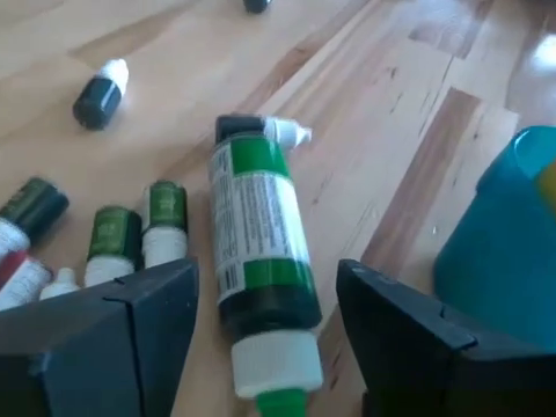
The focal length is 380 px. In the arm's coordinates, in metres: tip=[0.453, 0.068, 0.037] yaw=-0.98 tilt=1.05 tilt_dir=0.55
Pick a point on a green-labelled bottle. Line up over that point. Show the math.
Green-labelled bottle: pixel (260, 249)
Spot straight below the gripper: (269, 287)
Offset right in the image ~ -0.002 m
Offset up in the image ~ 0.013 m
Image right, in the arm's axes = (cos(yaw), sin(yaw)) = (cos(-0.98), sin(-0.98)) = (0.557, -0.830)
Image up, in the arm's axes = (-sin(yaw), cos(yaw)) = (0.830, 0.557)
Move = offset right * image right + offset up * image up = -0.002 * (0.557, -0.830) + 0.013 * (0.830, 0.557) = (0.010, 0.009) m
Goal = tip + move = (0.453, 0.068) + (0.010, 0.009) = (0.463, 0.077) m
Distance to move = sqrt(0.010**2 + 0.009**2) = 0.013 m
Lined up before moving (within 0.02 m)? 0.013 < 0.02, so yes
